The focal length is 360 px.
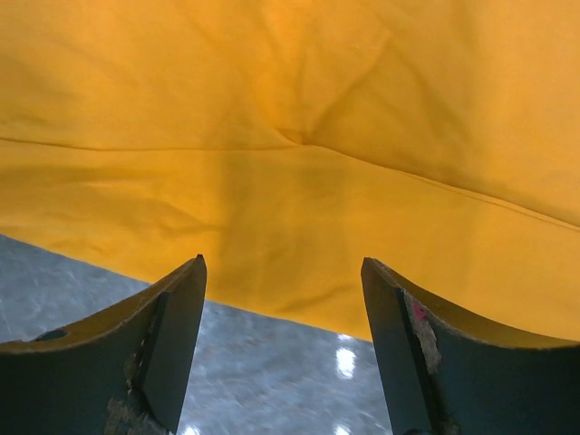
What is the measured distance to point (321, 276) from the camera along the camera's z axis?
7.14 inches

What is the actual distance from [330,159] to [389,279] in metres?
0.07

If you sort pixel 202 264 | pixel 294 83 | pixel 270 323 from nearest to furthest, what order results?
pixel 202 264
pixel 294 83
pixel 270 323

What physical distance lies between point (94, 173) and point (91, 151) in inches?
0.40

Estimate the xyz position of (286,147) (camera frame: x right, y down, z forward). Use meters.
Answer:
(-0.001, -0.033, 0.165)

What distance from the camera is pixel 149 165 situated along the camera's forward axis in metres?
0.17

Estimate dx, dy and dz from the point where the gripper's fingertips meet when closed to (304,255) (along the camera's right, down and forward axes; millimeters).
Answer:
(10, -2, 30)

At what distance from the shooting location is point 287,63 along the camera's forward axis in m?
0.17

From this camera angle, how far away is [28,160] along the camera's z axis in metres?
0.16

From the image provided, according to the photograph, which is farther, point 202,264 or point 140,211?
point 140,211

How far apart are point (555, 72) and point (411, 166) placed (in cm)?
8.4

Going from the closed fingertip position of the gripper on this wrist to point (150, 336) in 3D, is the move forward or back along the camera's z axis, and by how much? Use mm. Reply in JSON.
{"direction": "back", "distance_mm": 59}

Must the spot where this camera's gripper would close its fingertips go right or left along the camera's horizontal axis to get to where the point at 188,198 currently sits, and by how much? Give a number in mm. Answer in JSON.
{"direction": "left", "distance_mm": 47}

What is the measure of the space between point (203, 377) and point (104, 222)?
0.10 metres

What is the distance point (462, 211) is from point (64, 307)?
212mm

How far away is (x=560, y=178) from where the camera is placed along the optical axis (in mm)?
180

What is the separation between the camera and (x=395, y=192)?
0.18 m

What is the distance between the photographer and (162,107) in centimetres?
16.3

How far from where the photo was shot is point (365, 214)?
177mm

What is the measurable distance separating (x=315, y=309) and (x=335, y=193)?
0.06 m

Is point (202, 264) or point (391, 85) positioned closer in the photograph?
point (202, 264)

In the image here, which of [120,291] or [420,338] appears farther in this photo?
[120,291]

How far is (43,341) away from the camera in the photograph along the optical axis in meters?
0.07

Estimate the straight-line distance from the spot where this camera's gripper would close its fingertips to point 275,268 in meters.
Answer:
0.03

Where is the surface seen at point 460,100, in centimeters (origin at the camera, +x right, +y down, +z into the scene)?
(8.5, -5.8, 17.3)

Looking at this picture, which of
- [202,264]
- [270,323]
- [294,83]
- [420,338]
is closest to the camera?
[420,338]

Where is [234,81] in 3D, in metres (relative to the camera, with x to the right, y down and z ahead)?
(-0.025, -0.063, 0.163)
